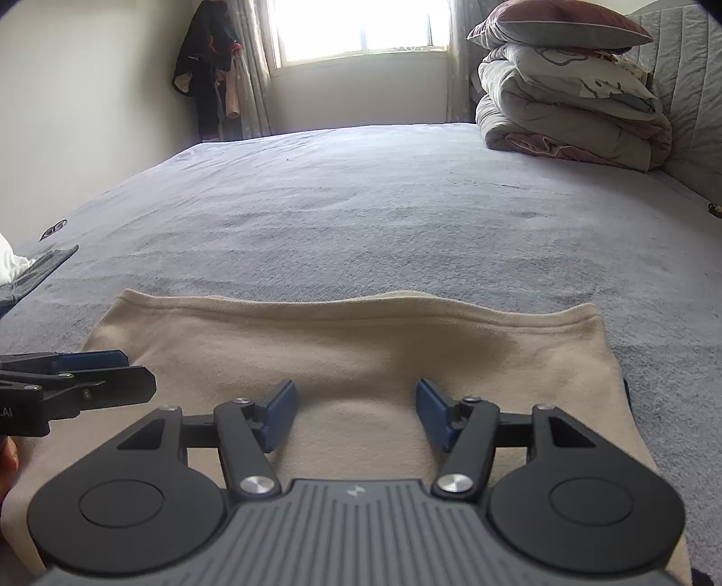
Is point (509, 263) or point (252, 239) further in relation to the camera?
point (252, 239)

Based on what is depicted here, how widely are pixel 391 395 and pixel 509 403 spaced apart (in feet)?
0.183

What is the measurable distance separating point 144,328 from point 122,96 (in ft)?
7.429

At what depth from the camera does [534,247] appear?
0.279 m

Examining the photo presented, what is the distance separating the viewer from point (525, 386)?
144 mm

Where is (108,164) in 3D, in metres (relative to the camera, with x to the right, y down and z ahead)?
(-1.516, -0.864, 1.493)

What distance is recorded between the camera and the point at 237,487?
0.180ft

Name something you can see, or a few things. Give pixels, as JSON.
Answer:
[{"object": "window", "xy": [356, 27]}]

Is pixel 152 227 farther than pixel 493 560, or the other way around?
pixel 152 227

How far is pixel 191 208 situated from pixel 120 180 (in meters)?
1.728

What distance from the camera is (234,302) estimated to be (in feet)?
0.712

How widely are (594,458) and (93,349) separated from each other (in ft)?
0.987

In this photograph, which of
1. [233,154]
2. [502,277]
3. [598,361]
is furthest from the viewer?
[233,154]

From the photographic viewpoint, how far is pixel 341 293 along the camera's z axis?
9.79 inches

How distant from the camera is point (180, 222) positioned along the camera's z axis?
17.59 inches

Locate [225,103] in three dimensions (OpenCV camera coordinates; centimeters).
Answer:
(-95.2, -147.7, 198.1)

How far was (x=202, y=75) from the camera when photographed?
181.8cm

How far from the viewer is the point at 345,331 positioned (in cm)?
18.6
